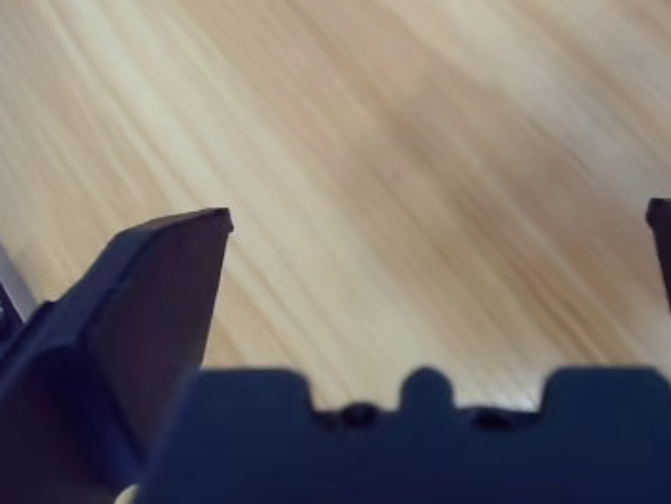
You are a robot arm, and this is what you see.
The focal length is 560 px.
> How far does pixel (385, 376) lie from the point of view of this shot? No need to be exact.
20 cm
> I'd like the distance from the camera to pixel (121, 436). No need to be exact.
9 cm
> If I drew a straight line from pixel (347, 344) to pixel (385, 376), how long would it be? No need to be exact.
2 cm
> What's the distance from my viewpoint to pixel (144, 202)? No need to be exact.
25 cm
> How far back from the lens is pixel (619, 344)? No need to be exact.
17 cm
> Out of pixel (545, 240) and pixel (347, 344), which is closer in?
pixel (545, 240)
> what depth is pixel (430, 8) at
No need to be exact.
19 cm
